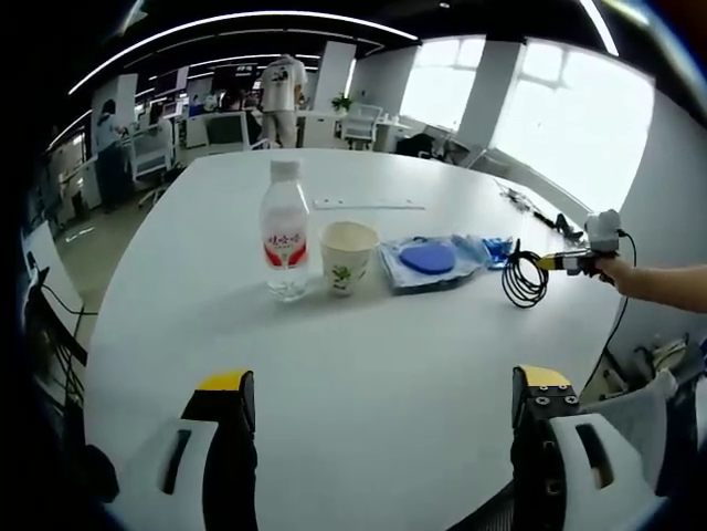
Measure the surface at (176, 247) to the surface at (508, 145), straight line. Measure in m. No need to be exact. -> 3.0
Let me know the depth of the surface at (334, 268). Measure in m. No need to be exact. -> 0.3
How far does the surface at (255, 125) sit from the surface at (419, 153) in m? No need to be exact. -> 1.7
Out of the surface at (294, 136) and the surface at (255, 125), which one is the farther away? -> surface at (294, 136)
